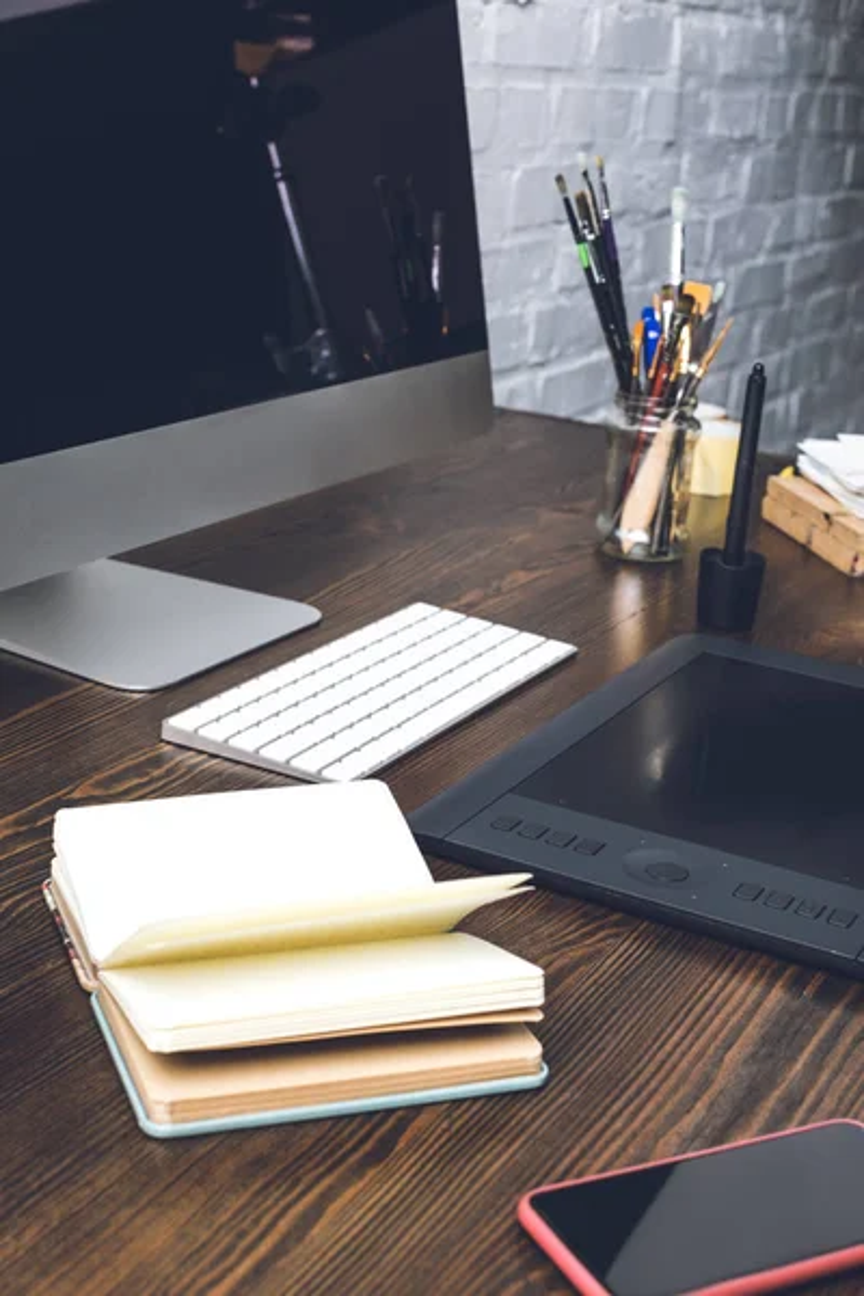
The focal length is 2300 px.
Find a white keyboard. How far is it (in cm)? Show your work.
Location: (366, 694)
Endpoints: (163, 737), (569, 646)
Size in the image = √((569 - 163)² + (737 - 646)²) = 416 px
Real size ≈ 17.9 cm
Distance from the camera = focal length · real size / size in the image = 2300 · 17.9 / 416 = 99.0 cm
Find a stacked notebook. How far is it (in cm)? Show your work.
Location: (284, 957)
Endpoints: (46, 893), (538, 1018)
Size in the image = √((538 - 46)² + (1018 - 893)²) = 508 px
Real size ≈ 16.9 cm
Distance from the camera = focal length · real size / size in the image = 2300 · 16.9 / 508 = 76.5 cm
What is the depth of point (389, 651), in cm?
103.9
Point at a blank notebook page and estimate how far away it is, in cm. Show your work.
Location: (318, 990)
Endpoints: (124, 1007), (538, 973)
Size in the image = √((538 - 124)² + (1007 - 973)²) = 415 px
Real size ≈ 13.7 cm
Distance from the camera = focal length · real size / size in the image = 2300 · 13.7 / 415 = 75.9 cm
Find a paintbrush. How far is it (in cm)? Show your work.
Location: (677, 238)
Endpoints: (677, 290), (679, 186)
Size in the image = √((679 - 677)² + (290 - 186)²) = 104 px
Real size ≈ 5.5 cm
Distance from the camera = focal length · real size / size in the image = 2300 · 5.5 / 104 = 121.6 cm
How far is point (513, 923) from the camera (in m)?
0.846
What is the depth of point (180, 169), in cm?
100.7
